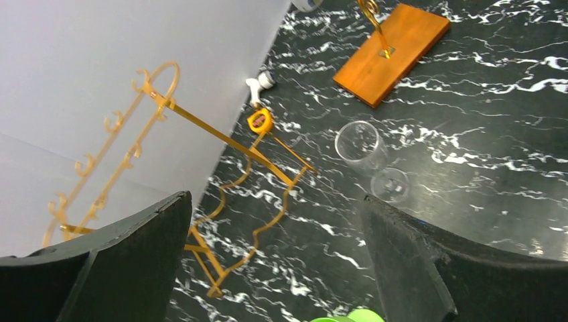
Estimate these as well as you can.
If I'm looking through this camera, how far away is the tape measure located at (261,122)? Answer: It's about 71.5 cm away.
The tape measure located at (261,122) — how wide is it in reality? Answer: Best guess: 6.0 cm.
